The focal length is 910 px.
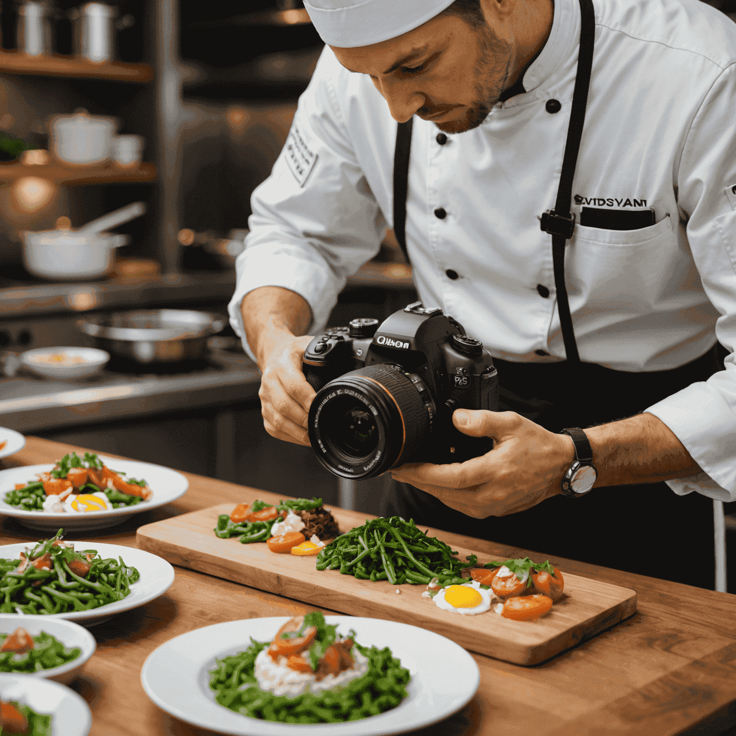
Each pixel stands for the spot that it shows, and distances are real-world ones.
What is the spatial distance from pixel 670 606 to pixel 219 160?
3246 millimetres

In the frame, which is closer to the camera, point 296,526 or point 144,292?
point 296,526

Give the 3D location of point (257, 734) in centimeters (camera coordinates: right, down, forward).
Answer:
(-9, 30, 74)

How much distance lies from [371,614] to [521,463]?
26cm

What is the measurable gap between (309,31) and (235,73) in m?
0.38

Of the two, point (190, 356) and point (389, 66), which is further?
point (190, 356)

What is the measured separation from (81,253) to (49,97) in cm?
79

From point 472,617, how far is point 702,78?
2.70 feet

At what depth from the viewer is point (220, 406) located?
2.87m

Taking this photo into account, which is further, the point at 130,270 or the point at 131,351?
the point at 130,270

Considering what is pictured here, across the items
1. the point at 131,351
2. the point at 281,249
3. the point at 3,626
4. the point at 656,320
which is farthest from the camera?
the point at 131,351

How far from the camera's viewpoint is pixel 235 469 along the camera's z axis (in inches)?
118

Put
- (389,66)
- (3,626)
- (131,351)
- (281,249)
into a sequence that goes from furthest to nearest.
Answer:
(131,351) → (281,249) → (389,66) → (3,626)

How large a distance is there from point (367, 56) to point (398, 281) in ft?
7.51

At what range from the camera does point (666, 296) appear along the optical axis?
144 centimetres

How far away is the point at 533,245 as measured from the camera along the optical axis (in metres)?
1.46

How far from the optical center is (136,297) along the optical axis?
3.35 metres

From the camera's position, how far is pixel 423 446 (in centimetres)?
115

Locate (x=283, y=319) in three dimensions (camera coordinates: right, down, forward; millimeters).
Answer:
(-147, -84, 1595)

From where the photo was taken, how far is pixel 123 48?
12.2 ft

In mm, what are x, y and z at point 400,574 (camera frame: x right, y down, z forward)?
(41, 257, 1138)

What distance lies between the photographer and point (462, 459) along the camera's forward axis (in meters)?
1.19

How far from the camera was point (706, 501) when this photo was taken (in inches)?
60.4
